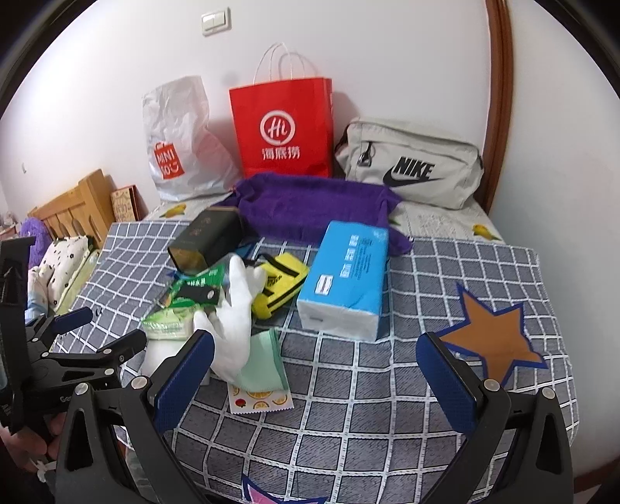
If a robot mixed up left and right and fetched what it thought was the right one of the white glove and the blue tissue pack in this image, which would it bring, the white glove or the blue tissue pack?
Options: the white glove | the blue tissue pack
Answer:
the white glove
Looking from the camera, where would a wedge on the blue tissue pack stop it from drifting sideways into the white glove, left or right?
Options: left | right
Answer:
left
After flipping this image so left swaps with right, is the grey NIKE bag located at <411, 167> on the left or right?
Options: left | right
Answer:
left
